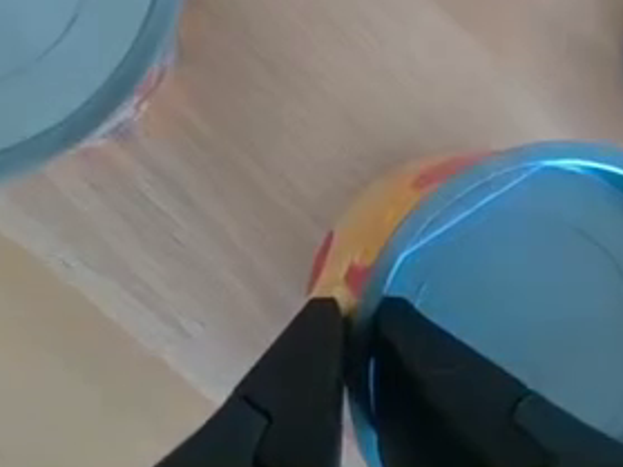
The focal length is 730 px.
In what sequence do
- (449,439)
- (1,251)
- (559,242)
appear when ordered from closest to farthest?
(449,439) < (559,242) < (1,251)

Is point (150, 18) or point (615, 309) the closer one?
point (150, 18)

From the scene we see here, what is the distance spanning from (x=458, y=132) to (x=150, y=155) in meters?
0.064

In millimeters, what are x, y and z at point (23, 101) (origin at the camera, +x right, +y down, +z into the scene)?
(-35, -16, 85)

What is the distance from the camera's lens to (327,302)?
107 mm

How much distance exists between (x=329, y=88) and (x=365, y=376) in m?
0.066

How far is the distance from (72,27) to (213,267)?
7.1cm

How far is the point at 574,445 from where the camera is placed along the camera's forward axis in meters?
0.067

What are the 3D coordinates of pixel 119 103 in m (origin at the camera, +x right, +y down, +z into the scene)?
(-0.023, -0.015, 0.086)

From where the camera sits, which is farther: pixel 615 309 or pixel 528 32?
pixel 528 32

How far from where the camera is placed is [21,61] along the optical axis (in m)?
0.085

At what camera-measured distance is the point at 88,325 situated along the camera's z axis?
29.0cm

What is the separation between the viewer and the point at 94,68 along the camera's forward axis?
0.281ft

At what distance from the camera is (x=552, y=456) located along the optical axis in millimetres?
65

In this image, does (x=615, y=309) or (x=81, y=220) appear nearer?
(x=615, y=309)

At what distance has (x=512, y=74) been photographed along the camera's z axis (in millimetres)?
153

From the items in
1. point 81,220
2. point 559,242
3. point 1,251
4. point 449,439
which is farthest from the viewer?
point 1,251

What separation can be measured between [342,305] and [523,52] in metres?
0.076

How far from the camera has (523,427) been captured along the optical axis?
0.228 feet

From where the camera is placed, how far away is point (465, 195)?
0.109m

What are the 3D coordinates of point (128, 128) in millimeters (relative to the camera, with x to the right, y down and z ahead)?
(-36, -21, 142)

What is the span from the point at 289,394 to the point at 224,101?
83mm

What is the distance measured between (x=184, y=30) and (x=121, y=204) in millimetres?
37
